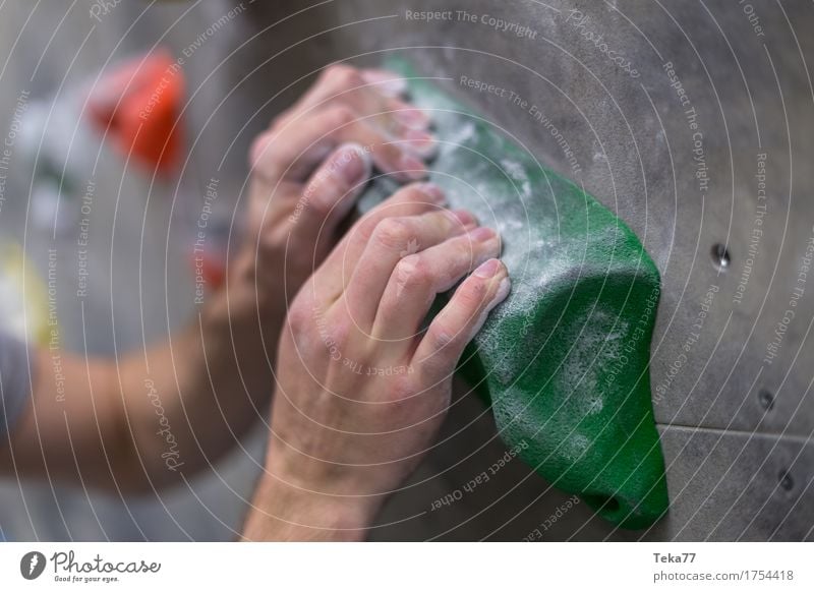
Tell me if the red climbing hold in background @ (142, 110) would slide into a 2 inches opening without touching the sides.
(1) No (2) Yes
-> 1
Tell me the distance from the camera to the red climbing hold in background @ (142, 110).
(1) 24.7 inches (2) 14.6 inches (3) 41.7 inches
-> 3
